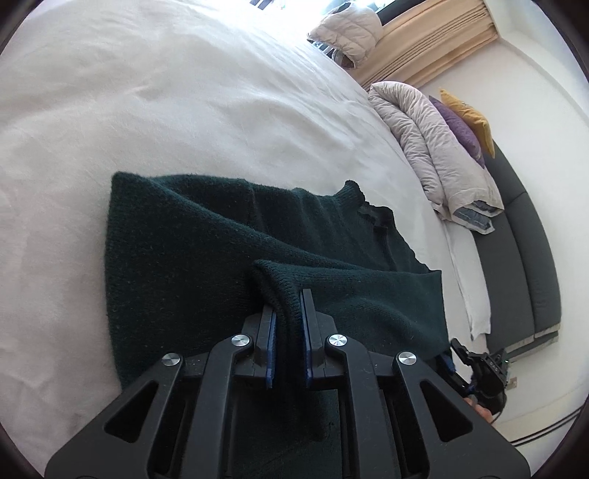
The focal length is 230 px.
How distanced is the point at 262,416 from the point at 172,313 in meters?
0.066

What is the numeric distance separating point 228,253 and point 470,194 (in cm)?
101.9

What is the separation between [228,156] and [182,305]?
11.7cm

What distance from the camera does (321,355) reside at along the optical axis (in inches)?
2.82

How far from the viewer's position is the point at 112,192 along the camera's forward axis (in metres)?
0.085

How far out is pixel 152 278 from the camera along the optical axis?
86 mm

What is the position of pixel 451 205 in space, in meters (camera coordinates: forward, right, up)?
(0.786, 0.701, 0.135)

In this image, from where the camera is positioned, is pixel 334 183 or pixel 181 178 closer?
pixel 181 178

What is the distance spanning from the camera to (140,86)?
122 millimetres

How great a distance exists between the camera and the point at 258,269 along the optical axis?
118 mm

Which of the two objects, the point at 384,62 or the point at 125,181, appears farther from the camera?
the point at 384,62

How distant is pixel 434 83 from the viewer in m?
1.590

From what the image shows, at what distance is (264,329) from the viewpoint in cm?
8.5

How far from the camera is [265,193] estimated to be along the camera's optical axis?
0.160 meters

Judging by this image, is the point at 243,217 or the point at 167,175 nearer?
the point at 167,175

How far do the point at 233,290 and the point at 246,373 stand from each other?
53 millimetres

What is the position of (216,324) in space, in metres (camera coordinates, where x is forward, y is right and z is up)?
(0.102, -0.036, -0.043)
